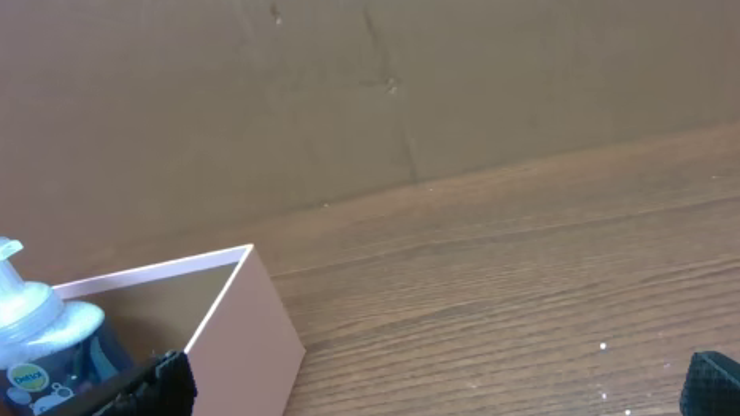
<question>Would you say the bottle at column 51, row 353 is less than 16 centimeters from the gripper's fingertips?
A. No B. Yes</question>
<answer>A. No</answer>
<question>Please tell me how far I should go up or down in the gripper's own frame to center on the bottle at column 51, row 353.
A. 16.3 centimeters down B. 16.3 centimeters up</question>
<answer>A. 16.3 centimeters down</answer>
